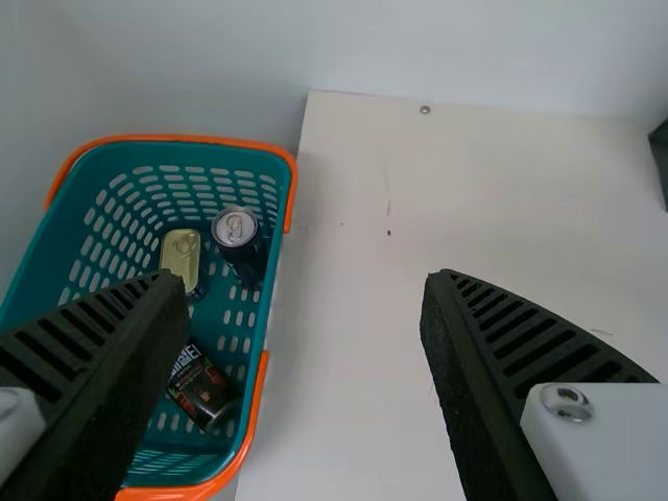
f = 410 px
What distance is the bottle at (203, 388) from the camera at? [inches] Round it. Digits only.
19
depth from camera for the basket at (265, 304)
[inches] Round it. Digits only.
15
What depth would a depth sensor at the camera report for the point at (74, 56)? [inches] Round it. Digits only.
22
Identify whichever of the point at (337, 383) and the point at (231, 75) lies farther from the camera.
point at (231, 75)
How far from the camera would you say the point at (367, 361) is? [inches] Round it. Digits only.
17
